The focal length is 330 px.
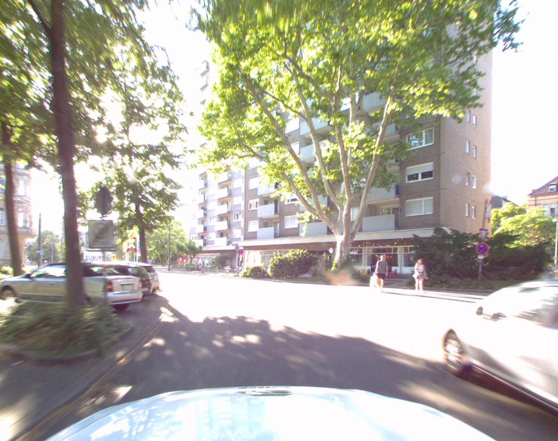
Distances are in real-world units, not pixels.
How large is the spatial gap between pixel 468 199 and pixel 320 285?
17406 mm

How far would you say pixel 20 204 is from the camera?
1685 inches

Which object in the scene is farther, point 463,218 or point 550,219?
point 550,219

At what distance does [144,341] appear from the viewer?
6062 mm

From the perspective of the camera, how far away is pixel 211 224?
60.5m

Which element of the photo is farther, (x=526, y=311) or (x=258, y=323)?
(x=258, y=323)

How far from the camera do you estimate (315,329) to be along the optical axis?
7397 mm

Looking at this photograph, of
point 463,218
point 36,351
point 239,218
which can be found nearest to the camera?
point 36,351

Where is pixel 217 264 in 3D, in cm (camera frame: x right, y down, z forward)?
(-921, 636, 4728)

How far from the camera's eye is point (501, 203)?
7817 centimetres

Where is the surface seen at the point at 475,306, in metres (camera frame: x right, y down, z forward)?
(2.38, 1.05, 4.10)

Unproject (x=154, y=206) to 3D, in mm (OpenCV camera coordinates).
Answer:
(-6100, -654, 15782)

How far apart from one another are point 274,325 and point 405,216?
939 inches

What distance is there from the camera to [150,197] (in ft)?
60.0

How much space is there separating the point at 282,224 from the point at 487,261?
2276 centimetres

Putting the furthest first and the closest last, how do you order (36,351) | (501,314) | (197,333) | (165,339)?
(197,333), (165,339), (36,351), (501,314)

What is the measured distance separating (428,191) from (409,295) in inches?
601

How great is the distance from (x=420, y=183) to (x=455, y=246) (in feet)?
30.3

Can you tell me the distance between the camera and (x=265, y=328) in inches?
290

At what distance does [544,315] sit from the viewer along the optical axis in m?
3.23

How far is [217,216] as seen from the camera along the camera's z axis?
5914 centimetres

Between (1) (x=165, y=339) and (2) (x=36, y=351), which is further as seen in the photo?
(1) (x=165, y=339)

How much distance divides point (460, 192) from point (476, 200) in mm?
4133
